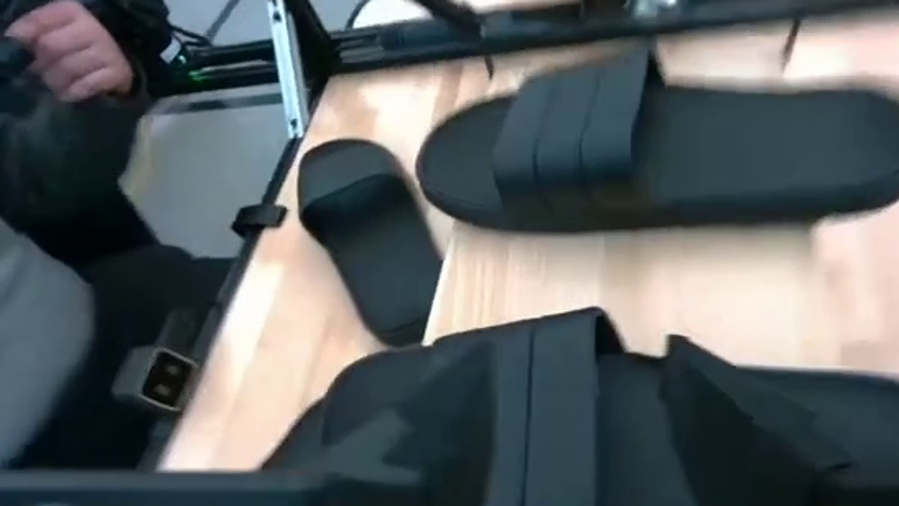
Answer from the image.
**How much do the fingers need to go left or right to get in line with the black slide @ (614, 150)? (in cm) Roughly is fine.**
right 3 centimeters

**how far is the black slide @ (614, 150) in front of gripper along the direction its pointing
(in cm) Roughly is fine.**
~16 centimeters

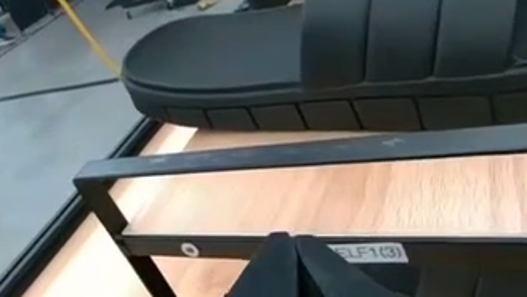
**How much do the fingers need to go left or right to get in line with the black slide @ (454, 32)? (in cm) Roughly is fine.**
right 6 centimeters

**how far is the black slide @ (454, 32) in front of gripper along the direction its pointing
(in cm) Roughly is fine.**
~8 centimeters

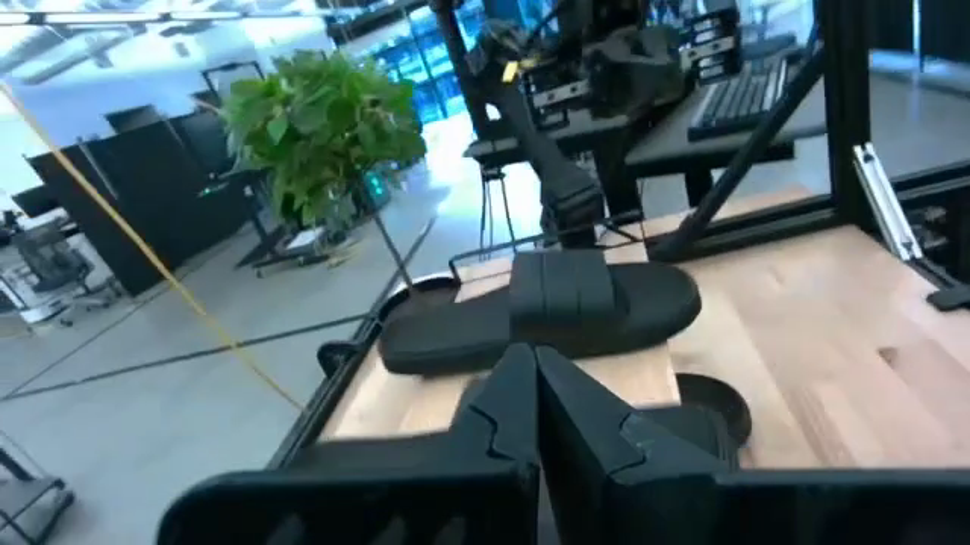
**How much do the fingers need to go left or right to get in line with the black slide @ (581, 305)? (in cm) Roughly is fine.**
right 5 centimeters

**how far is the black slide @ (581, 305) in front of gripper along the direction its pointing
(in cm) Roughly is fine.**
~22 centimeters

